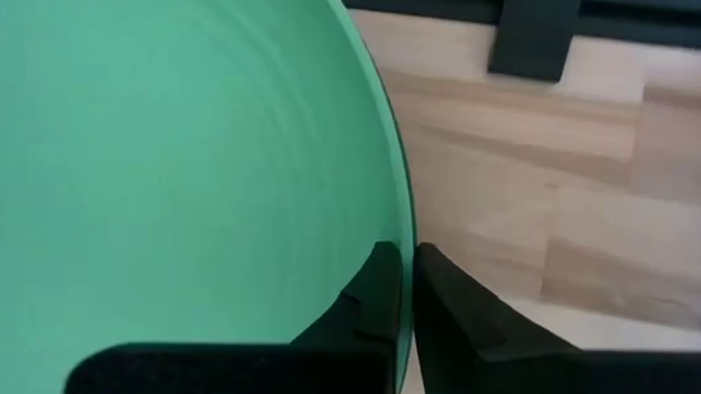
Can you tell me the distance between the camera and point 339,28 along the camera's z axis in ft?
0.336

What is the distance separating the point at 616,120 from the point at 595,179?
22 mm

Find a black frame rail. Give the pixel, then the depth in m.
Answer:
(534, 19), 0.139 m

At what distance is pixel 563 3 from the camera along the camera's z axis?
0.138 meters

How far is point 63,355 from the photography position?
0.145 metres

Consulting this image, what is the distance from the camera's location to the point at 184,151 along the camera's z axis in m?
0.138

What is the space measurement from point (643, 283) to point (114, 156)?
18.9 centimetres

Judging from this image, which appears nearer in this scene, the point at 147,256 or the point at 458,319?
the point at 458,319

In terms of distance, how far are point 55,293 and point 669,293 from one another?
0.709ft

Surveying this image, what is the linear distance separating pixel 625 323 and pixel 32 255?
21.1 centimetres

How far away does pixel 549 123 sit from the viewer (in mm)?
146

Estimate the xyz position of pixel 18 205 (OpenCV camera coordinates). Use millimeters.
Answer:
(-118, 3, 145)

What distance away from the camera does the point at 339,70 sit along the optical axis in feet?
0.361

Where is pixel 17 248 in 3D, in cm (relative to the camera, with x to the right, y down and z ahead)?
(-11.9, 1.9, 14.6)

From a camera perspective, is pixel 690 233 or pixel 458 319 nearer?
pixel 458 319

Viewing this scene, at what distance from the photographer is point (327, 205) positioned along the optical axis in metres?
0.124

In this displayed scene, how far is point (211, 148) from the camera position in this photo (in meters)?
0.136
